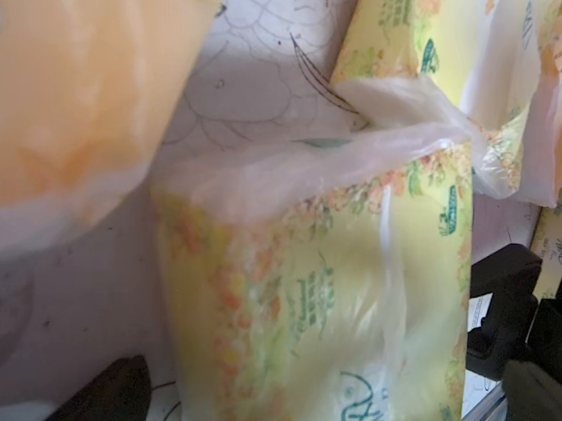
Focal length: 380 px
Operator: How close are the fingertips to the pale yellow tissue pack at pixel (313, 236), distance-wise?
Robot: 41 mm
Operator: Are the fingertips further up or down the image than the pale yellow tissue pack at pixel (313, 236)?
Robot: down
